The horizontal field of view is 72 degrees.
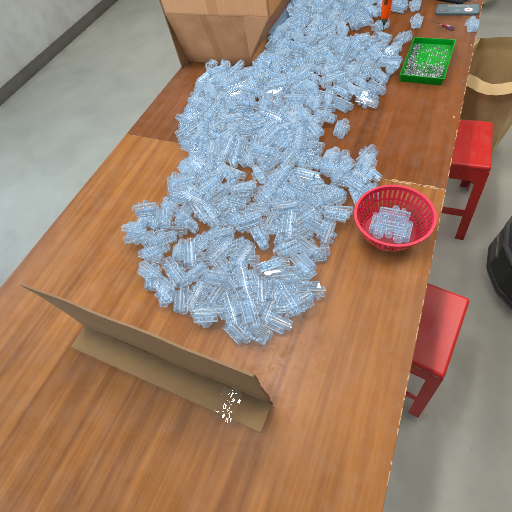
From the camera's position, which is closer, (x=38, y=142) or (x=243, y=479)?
(x=243, y=479)

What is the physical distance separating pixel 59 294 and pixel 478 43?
2117 millimetres

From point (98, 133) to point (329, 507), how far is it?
2826mm

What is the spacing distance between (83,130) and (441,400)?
2.940 metres

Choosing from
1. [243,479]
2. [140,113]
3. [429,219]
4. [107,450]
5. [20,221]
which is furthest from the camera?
[140,113]

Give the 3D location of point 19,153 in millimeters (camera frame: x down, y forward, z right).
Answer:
(-794, 2736, -1832)

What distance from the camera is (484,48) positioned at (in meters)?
1.715

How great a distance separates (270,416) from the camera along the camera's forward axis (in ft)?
2.587

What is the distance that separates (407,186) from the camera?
3.500ft

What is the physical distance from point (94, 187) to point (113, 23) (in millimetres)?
3390

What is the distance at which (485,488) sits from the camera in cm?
124.2

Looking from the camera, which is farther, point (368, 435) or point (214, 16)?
point (214, 16)

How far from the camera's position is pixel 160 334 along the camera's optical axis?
935mm

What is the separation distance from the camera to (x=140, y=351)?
91.3 centimetres

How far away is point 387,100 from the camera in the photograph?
128.6 cm

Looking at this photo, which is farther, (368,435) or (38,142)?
(38,142)

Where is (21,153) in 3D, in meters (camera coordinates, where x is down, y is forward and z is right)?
(-0.793, 2.731, -1.813)

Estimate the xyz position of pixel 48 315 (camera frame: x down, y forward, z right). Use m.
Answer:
(0.172, 1.021, -0.600)

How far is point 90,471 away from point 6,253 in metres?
1.907

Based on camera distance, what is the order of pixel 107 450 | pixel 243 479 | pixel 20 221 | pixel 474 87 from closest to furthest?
pixel 243 479 → pixel 107 450 → pixel 474 87 → pixel 20 221

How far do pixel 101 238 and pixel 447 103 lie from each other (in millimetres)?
1263

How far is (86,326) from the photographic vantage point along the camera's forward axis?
967 mm

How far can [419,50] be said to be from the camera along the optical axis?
4.573 ft
